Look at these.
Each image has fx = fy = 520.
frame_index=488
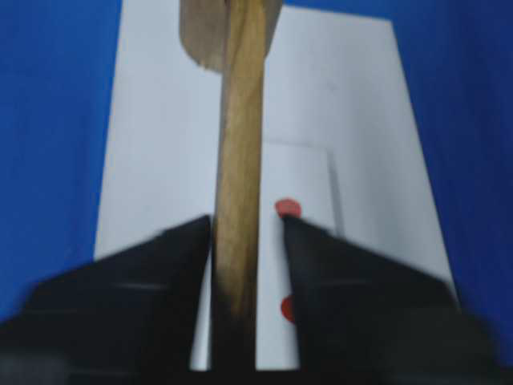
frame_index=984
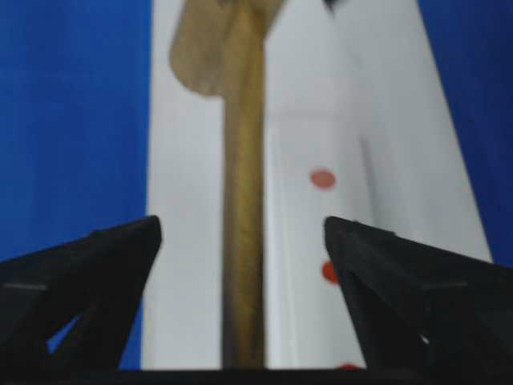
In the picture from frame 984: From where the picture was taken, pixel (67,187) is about 337 millimetres away.
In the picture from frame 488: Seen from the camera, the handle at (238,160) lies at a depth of 132 millimetres.
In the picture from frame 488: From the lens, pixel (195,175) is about 336 millimetres away.
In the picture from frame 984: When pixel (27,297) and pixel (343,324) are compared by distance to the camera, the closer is pixel (27,297).
